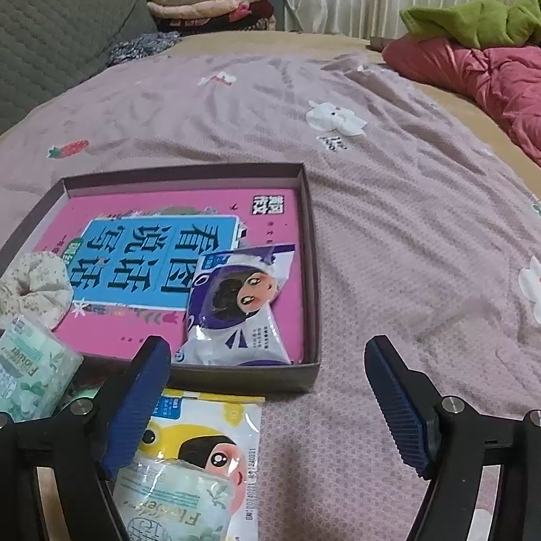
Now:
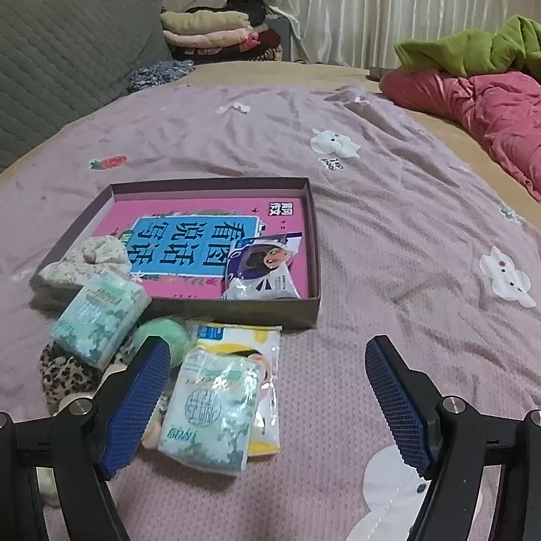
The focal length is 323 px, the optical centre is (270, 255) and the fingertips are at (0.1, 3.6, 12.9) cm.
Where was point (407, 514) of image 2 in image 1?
out of view
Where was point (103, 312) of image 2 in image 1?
[18, 384]
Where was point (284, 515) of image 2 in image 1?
out of view
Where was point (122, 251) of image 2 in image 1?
[62, 272]
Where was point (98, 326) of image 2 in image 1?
[13, 405]
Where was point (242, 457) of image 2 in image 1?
out of view
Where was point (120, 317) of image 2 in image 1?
[38, 392]
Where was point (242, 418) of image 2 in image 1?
out of view
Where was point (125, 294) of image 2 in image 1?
[43, 359]
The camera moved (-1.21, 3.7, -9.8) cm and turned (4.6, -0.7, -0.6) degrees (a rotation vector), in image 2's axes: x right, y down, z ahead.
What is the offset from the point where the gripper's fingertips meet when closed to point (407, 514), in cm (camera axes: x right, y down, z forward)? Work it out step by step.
Match in image 1: out of view, so can't triangulate
Depth ≈ 15.0 cm
Right of the camera ≈ 9.3 cm
Down from the camera ≈ 17.5 cm
From the fingertips = (right, down, depth) - fingertips = (9.3, 17.5, 15.0) - (0.1, 3.6, 12.9) = (9.2, 13.9, 2.1) cm
If I closed now, would that point be between the fingertips? no
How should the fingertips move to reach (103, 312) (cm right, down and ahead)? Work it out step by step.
Match in image 1: (18, 384)
Lens distortion: too large to triangulate
Depth ≈ 22.2 cm
Right of the camera ≈ -12.8 cm
Down from the camera ≈ 4.4 cm
From the fingertips = (right, down, depth) - fingertips = (-12.8, 4.4, 22.2) - (0.1, 3.6, 12.9) = (-12.9, 0.8, 9.3) cm
If I closed now, would that point be between the fingertips? no
